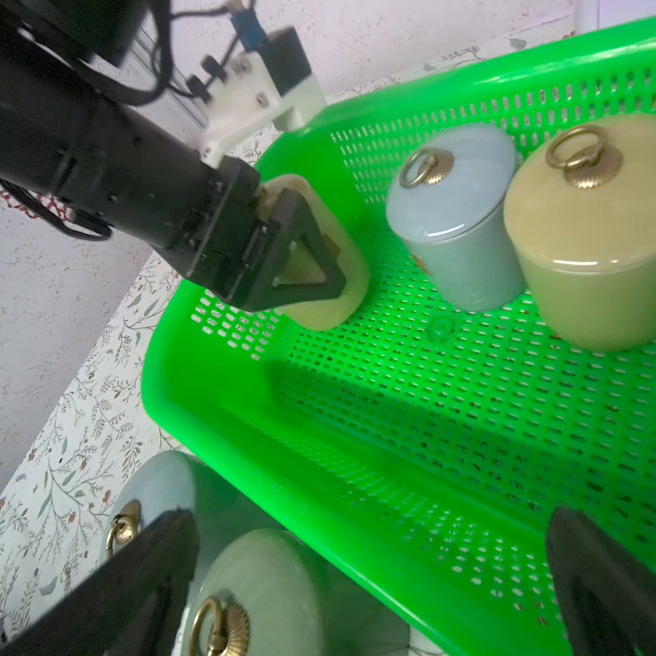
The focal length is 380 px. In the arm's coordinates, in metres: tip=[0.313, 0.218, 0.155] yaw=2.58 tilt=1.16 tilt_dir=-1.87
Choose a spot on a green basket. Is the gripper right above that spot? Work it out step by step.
Green basket: pixel (411, 432)
Spot straight below the gripper: (464, 561)
Error right in the picture ≈ -0.052 m
Error up in the picture ≈ 0.078 m
Picture right, in the arm's axes = (cos(yaw), sin(yaw)) = (cos(2.58), sin(2.58)) = (-0.846, 0.533)
Picture up, in the arm's axes = (-sin(yaw), cos(yaw)) = (-0.533, -0.846)
Move = error right × picture right + error up × picture up = -0.052 × (-0.846, 0.533) + 0.078 × (-0.533, -0.846) = (0.002, -0.094) m
Goal = tip + move = (0.313, 0.218) + (0.002, -0.094) = (0.315, 0.124) m
Distance to move = √(0.002² + (-0.094)²) = 0.094 m
Lined up (within 0.02 m)? 0.094 ≥ 0.02, so no
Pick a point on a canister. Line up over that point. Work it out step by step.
Canister: pixel (449, 186)
Spot straight below the gripper: (464, 561)
Error right in the picture ≈ 0.022 m, ignoring height (the point only appears left of the landing spot because of the viewpoint)
Error up in the picture ≈ 0.165 m
Picture right, in the arm's axes = (cos(yaw), sin(yaw)) = (cos(2.58), sin(2.58)) = (-0.846, 0.533)
Picture up, in the arm's axes = (-sin(yaw), cos(yaw)) = (-0.533, -0.846)
Move = error right × picture right + error up × picture up = 0.022 × (-0.846, 0.533) + 0.165 × (-0.533, -0.846) = (-0.107, -0.128) m
Goal = tip + move = (0.313, 0.218) + (-0.107, -0.128) = (0.206, 0.090) m
Distance to move = √((-0.107)² + (-0.128)²) = 0.167 m
Lined up to begin with (within 0.02 m)? 0.167 ≥ 0.02, so no
